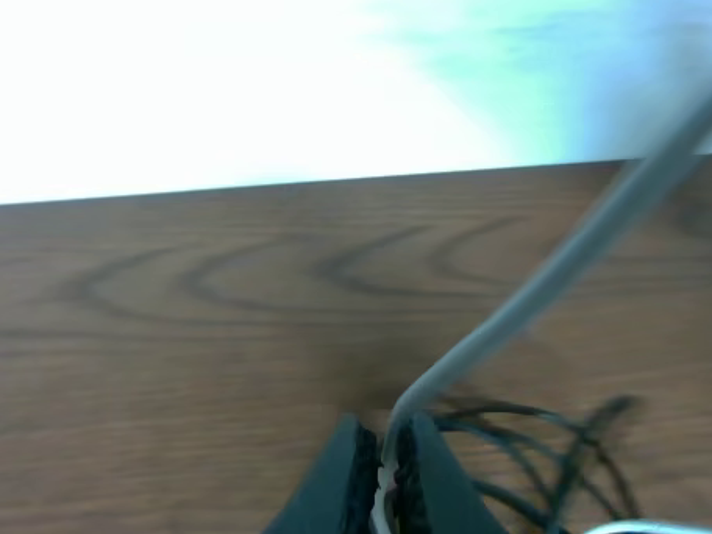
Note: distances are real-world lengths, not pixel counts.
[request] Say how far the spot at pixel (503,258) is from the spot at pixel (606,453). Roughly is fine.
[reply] 17 centimeters
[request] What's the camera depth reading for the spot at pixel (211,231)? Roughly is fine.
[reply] 45 centimeters
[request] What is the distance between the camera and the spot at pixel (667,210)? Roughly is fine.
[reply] 46 centimeters
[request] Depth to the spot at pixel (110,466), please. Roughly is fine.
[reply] 33 centimeters
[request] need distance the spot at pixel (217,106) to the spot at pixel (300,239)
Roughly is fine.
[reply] 12 centimeters
